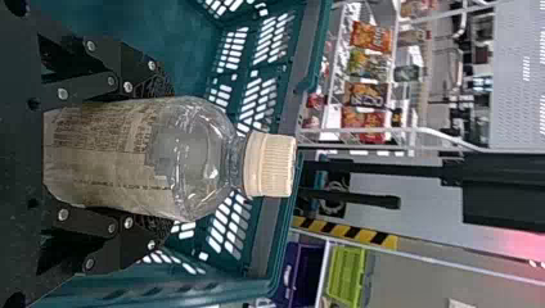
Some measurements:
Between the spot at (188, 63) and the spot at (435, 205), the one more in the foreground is the spot at (188, 63).
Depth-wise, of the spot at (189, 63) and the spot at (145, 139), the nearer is the spot at (145, 139).
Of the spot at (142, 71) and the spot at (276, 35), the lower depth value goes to the spot at (142, 71).
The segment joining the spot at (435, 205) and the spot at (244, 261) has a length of 183.8 cm.
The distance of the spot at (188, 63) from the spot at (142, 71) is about 37.5 cm.
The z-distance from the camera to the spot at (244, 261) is 34.6 cm.
